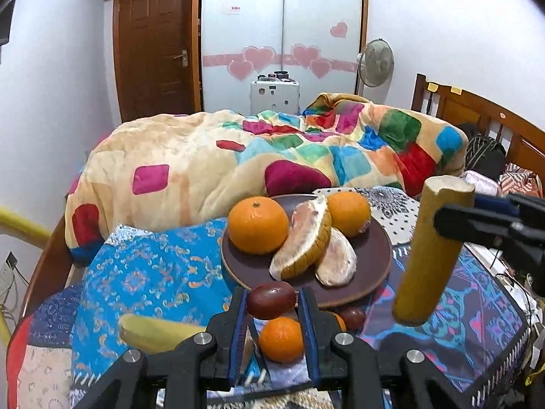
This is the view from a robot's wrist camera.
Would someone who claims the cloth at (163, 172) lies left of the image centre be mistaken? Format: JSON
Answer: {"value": "no"}
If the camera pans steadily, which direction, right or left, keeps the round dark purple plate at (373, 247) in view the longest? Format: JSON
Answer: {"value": "right"}
